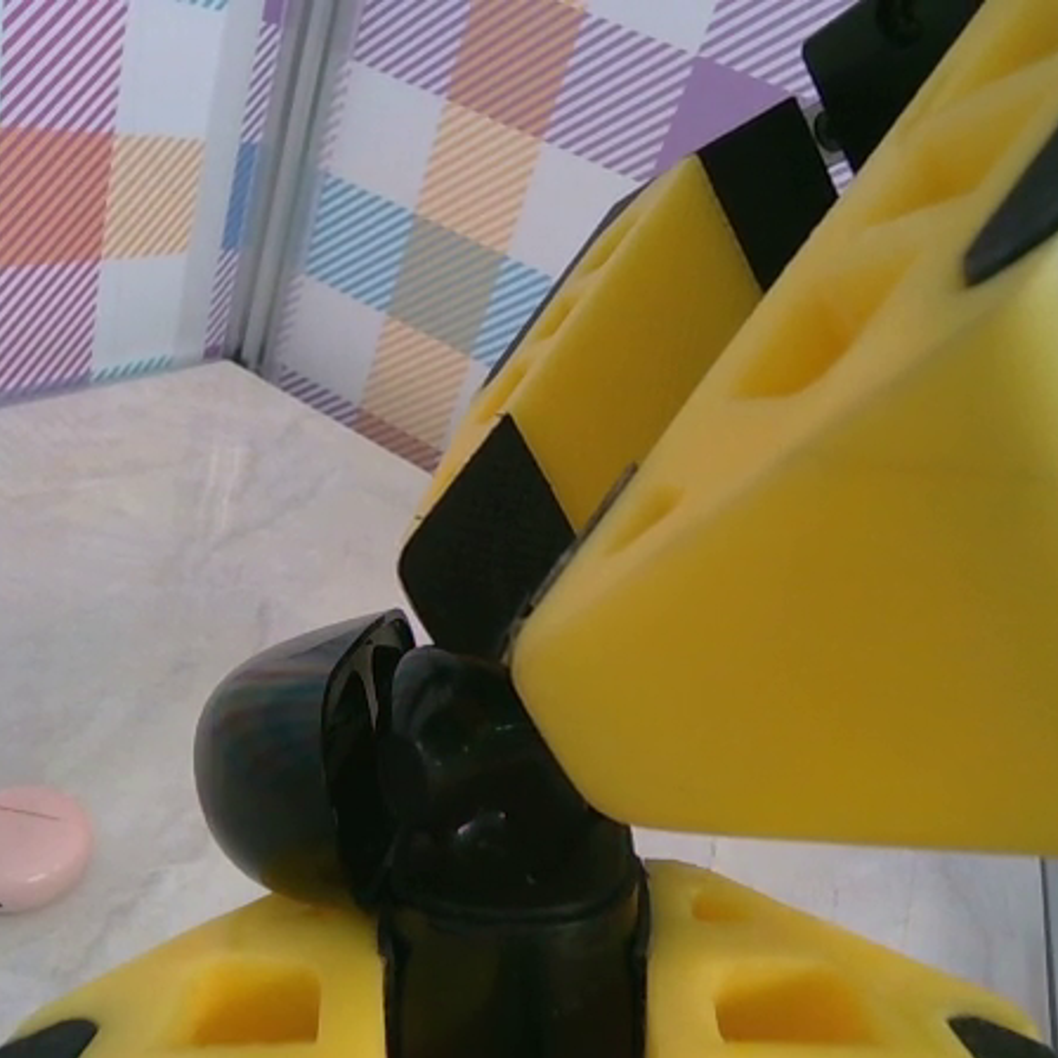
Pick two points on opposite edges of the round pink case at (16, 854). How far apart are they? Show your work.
True size ≈ 4.6 cm
Opposite edges: (16, 787), (16, 910)
Apparent size = 910 − 787 = 123 px
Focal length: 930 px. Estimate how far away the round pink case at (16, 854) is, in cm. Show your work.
Distance from the camera = focal length × true size / apparent size = 930 × 4.6 / 123 = 34.8 cm
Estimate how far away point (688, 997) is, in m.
0.06
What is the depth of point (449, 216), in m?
0.74
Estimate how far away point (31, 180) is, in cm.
58.9
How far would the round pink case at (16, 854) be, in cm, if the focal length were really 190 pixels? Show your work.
Distance from the camera = focal length × true size / apparent size = 190 × 4.6 / 123 = 7.1 cm
